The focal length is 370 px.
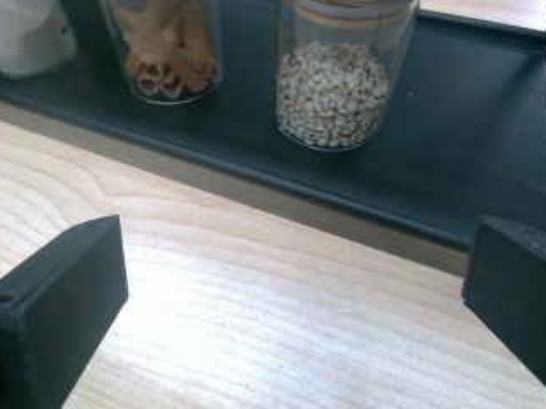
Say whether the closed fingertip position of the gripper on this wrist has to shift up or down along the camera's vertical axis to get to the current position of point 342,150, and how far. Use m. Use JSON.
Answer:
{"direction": "up", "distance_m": 0.038}

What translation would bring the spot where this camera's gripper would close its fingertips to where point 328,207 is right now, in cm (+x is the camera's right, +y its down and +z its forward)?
(2.1, -0.7, 6.9)

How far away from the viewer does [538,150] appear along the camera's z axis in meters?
0.207

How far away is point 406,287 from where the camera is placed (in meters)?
0.172

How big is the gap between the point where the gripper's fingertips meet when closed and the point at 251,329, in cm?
6.6

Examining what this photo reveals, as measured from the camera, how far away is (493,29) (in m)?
0.267

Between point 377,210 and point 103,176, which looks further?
point 103,176

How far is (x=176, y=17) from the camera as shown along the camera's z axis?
185 mm

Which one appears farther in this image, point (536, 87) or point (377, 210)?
point (536, 87)

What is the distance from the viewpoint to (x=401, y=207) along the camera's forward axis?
0.183 meters

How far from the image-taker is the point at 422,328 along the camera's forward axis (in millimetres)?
161

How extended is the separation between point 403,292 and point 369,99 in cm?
9.3

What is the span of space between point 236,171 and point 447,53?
7.07 inches

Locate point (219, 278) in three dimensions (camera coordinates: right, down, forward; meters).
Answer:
(-0.025, 0.035, 0.172)

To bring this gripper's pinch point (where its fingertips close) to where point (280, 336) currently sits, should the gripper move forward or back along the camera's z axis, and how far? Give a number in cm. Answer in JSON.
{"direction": "forward", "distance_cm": 4.5}

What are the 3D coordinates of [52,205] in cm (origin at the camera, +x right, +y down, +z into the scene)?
(-11.9, 0.0, 19.5)

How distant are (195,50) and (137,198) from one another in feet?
0.290

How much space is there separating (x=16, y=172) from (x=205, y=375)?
160 millimetres

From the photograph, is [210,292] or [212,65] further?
[212,65]

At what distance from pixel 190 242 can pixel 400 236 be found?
105 millimetres

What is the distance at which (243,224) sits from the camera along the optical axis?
190 mm

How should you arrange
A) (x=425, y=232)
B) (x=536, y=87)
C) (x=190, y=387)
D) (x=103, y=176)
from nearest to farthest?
(x=190, y=387) < (x=425, y=232) < (x=103, y=176) < (x=536, y=87)

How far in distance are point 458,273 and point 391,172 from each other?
5.8 cm

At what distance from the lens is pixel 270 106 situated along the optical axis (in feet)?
0.735

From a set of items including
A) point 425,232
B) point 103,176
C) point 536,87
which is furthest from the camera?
point 536,87

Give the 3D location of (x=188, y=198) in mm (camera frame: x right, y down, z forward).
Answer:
(-46, -3, 199)

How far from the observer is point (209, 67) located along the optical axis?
0.220m
